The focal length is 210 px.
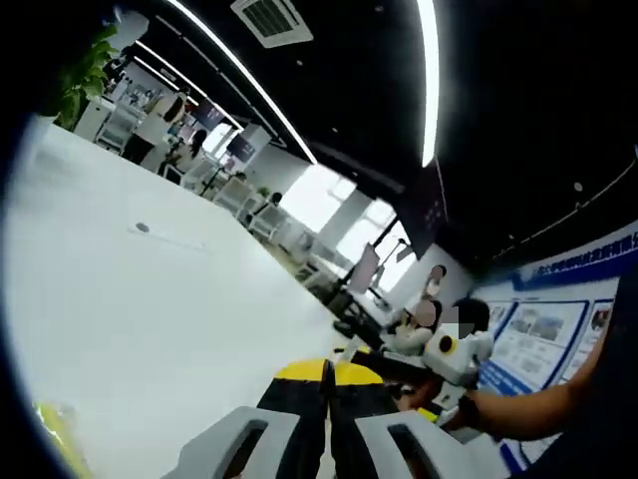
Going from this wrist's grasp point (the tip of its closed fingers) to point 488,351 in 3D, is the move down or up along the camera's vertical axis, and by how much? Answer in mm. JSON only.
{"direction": "down", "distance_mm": 63}

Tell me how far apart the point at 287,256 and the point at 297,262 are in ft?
0.906

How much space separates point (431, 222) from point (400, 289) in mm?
3442

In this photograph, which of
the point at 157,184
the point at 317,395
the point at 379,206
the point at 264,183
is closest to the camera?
the point at 317,395

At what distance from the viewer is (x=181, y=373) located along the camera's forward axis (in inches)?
7.28

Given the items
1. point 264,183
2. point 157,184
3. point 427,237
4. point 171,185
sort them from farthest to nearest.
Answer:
point 264,183
point 427,237
point 171,185
point 157,184

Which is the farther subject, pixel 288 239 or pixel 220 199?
pixel 288 239

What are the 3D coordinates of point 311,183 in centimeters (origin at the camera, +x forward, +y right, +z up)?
(555.3, -50.7, 212.2)

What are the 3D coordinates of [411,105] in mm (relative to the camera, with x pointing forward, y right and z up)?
(1933, 997, 1898)

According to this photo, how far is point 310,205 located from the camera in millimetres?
5413

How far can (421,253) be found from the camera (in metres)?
1.248

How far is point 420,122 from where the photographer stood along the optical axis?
6.946 ft

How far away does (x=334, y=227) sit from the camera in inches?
202.42

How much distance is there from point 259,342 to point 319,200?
530.9 cm

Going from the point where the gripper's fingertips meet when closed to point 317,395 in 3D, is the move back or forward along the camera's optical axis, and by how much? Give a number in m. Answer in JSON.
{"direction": "back", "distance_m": 0.054}

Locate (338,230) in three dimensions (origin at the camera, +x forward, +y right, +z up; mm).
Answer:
(5106, 208, 729)

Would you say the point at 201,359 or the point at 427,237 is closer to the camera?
the point at 201,359

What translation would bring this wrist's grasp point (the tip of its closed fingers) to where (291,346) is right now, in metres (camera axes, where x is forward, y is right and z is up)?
(0.317, -0.083, -0.144)

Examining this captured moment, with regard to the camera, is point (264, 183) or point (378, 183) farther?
point (264, 183)

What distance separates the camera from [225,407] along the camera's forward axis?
0.627 feet

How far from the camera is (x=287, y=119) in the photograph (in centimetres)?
373.0

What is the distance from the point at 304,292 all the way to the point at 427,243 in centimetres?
82.2

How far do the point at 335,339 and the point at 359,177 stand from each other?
4.803 metres

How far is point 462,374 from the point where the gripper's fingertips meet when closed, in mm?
190

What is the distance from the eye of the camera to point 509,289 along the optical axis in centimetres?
211.4

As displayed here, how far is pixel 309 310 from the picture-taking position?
727 mm

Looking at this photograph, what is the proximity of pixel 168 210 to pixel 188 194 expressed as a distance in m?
0.383
